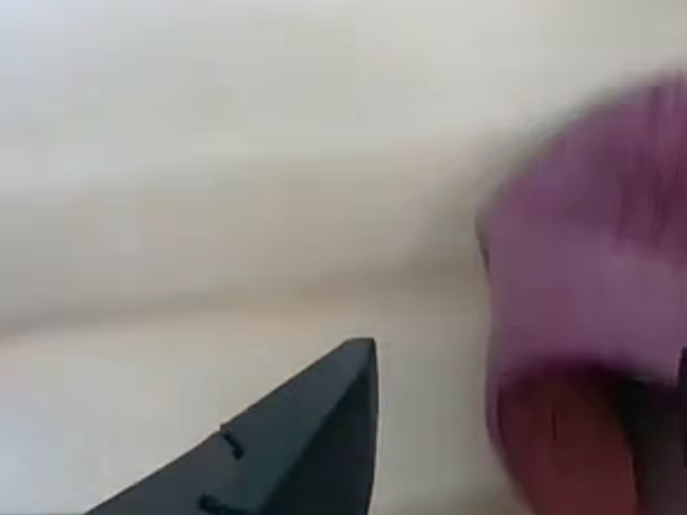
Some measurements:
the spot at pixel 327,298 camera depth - 18 centimeters
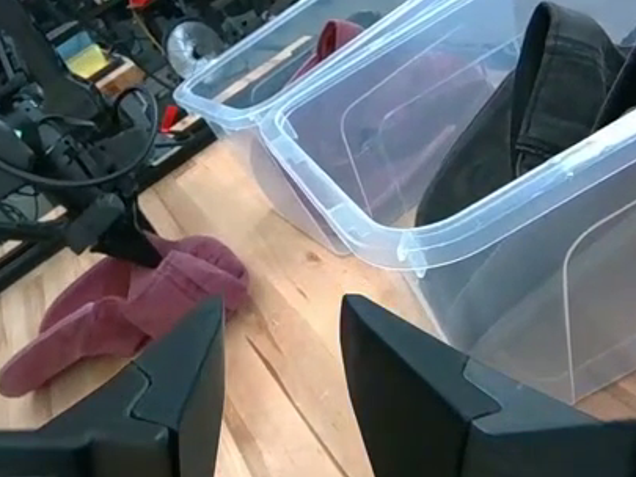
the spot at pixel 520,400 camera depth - 7 centimeters
